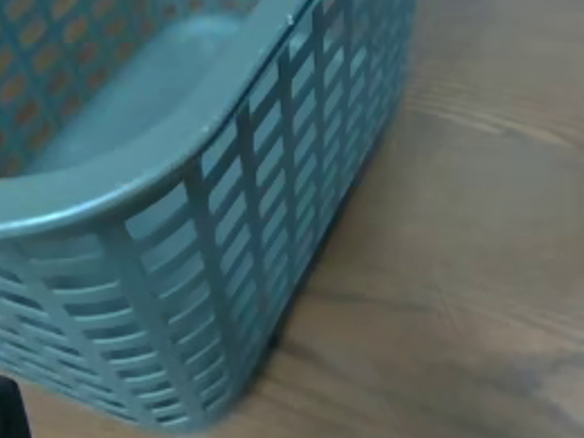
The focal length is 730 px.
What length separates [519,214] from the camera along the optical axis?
1.758 feet

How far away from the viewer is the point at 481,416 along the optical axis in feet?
1.46

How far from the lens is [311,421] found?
1.495ft

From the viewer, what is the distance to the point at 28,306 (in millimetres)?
303

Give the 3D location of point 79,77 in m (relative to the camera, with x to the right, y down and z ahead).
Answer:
(-0.170, -0.116, 0.605)

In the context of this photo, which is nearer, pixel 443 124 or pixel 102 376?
pixel 102 376

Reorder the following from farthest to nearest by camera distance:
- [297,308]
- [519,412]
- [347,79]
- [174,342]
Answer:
[297,308] → [519,412] → [347,79] → [174,342]

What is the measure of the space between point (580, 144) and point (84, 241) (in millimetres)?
449

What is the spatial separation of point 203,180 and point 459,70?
44.2cm

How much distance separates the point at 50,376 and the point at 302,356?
15.4cm

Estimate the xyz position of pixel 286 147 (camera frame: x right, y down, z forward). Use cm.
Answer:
(-0.2, -3.3, 33.0)

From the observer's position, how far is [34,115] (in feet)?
1.87

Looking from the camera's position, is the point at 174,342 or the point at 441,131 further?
the point at 441,131

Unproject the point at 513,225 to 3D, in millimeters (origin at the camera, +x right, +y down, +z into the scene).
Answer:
(164, 5, 529)

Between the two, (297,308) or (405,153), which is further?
(405,153)

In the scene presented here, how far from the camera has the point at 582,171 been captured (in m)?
0.56

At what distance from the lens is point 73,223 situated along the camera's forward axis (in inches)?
8.33

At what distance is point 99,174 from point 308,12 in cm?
10.5

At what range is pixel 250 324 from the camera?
402 millimetres

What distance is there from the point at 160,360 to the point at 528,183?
0.34 metres

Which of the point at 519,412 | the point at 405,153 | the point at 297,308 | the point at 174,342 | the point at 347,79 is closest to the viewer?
the point at 174,342

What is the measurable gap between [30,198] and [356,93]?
24.3cm

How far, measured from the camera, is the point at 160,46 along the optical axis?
68.0 centimetres
